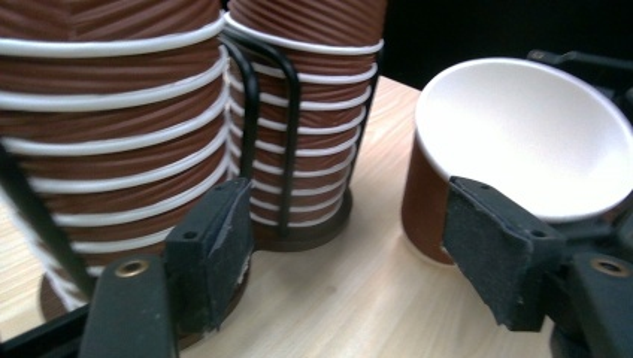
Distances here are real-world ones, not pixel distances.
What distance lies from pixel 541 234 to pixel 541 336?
175 millimetres

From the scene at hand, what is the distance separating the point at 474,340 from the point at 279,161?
0.153m

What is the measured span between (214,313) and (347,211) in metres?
0.177

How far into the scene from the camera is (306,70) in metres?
0.156

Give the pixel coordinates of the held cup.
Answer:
(524, 134)

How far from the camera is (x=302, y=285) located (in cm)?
20.0

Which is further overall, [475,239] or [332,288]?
[332,288]

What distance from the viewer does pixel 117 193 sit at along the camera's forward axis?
0.105 m

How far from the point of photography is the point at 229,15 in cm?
16.2

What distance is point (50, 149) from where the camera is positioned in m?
0.089

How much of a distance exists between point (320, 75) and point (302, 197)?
78 mm

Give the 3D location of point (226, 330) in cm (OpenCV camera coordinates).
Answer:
(-4.8, 8.0, 17.1)

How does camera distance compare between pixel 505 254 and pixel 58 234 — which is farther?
pixel 58 234

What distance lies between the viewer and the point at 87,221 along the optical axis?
0.107 metres

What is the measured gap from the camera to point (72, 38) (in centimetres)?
7.9

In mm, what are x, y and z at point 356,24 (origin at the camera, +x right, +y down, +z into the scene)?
(19, -74, 154)

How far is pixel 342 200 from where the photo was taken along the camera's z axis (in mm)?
248

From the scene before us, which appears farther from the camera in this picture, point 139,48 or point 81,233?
point 81,233
